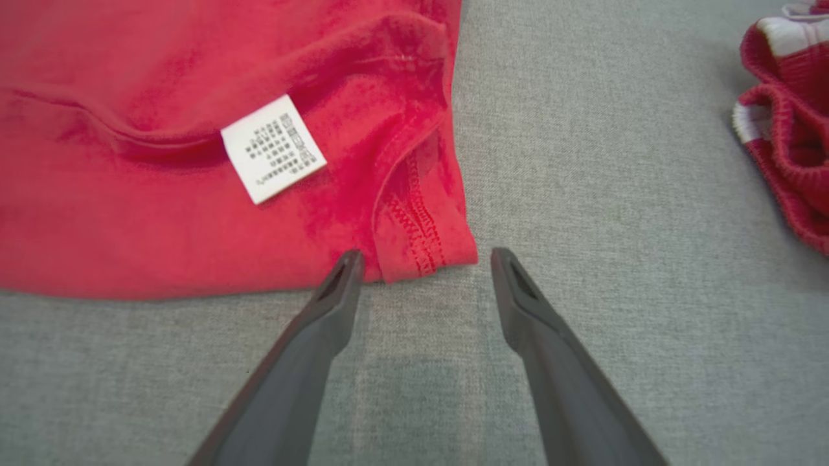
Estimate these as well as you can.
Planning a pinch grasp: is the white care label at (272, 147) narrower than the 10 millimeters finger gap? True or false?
false

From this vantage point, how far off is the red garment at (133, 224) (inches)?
Approximately 4.3 inches.

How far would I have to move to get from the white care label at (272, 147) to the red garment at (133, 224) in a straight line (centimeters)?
Close to 6.0 centimeters.

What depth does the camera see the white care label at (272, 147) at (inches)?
It's 4.0 inches away.

